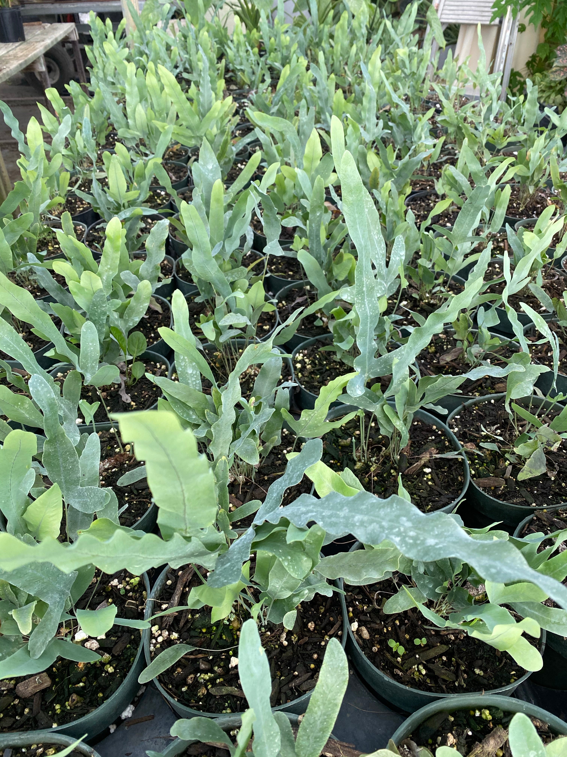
depth to the black rubber tire near <55, 70> = 2.6 m
distance the black rubber tire near <55, 70> to the black plastic nursery pot near <219, 718> = 2.6 m
the black plastic nursery pot near <219, 718> depth estimate = 0.5 m
